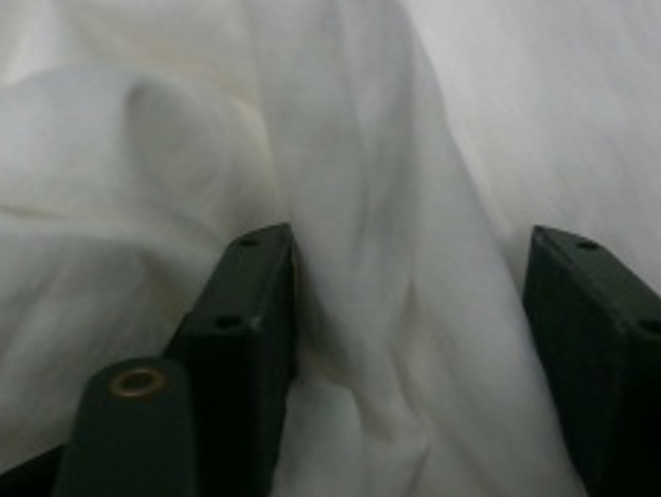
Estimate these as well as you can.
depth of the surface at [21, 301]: 0.094 m.
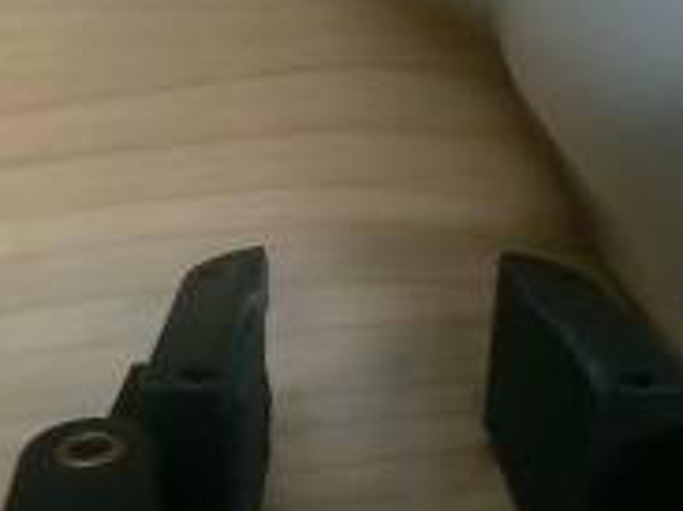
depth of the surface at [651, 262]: 0.112 m.
